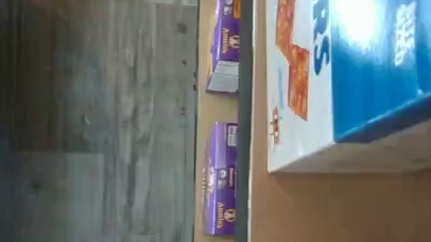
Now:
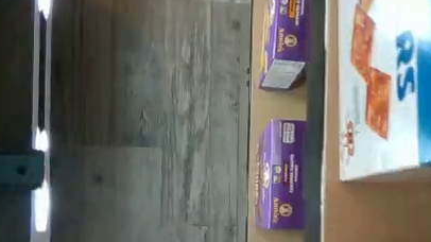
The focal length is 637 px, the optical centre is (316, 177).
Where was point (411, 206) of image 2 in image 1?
[344, 199]
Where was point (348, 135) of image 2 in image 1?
[274, 122]
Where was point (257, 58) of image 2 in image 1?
[203, 62]
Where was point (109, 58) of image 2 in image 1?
[49, 61]
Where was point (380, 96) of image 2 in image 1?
[300, 73]
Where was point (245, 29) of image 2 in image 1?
[192, 32]
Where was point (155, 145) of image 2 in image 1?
[97, 151]
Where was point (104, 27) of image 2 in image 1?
[43, 28]
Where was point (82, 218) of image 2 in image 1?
[18, 227]
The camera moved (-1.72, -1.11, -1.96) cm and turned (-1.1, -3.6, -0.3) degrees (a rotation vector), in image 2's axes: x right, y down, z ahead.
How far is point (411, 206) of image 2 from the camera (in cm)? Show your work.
Same point in image 1: (344, 199)
Lens distortion: small
Corrected for the turn = (344, 199) rotated by (1.1, 3.6, 0.3) degrees = (384, 187)
Shift in x = 384 - 411 = -27 px
Pixels from centre = 384 - 316 = 68 px
Depth = (focal length × move right - pixels from centre × move ahead) / shift = (637 × (-1.72) - 68 × (-1.96)) / (-27) = (-1095.64 - (-133.28)) / (-27) = -962.36 / (-27) = 35.6 cm
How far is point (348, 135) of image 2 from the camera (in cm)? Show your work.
Same point in image 1: (274, 122)
Lens distortion: small
Corrected for the turn = (274, 122) rotated by (1.1, 3.6, 0.3) degrees = (314, 110)
Shift in x = 314 - 348 = -34 px
Pixels from centre = 314 - 316 = -2 px
Depth = (focal length × move right - pixels from centre × move ahead) / shift = (637 × (-1.72) - (-2) × (-1.96)) / (-34) = (-1095.64 - 3.92) / (-34) = -1099.56 / (-34) = 32.3 cm
